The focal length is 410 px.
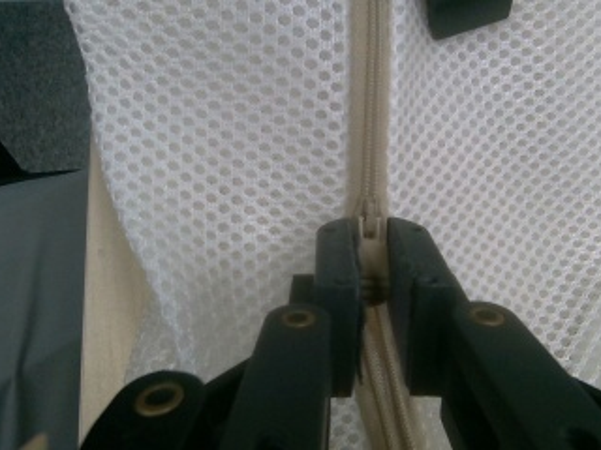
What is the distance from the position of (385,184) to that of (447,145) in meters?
0.02

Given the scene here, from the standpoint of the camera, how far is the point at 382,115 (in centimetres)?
9.9

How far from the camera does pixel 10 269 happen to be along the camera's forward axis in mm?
191

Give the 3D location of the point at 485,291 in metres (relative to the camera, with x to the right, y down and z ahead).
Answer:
(0.051, 0.018, 0.108)

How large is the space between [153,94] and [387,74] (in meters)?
0.06

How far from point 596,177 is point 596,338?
55 millimetres

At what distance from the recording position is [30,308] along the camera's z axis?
188mm

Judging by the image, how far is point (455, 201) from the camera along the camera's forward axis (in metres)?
0.11

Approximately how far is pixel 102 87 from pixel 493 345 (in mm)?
97

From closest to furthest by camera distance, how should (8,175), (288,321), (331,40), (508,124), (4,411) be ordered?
(288,321) → (331,40) → (508,124) → (4,411) → (8,175)

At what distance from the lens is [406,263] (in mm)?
77

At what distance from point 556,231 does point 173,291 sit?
0.11m

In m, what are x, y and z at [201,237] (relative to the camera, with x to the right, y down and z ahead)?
(-0.023, 0.003, 0.097)

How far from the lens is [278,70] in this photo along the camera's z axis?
3.76 inches

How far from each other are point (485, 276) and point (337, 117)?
60mm

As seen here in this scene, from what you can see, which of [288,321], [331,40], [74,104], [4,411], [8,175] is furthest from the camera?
[74,104]

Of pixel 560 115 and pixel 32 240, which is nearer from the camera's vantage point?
pixel 560 115

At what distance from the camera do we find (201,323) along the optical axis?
0.10m

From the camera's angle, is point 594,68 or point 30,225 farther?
point 30,225

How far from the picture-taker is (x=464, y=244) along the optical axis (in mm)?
110

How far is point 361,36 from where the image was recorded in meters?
0.10

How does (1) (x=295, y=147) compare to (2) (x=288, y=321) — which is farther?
(1) (x=295, y=147)

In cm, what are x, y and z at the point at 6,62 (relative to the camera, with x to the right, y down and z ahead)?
(-59.7, -33.3, 87.8)
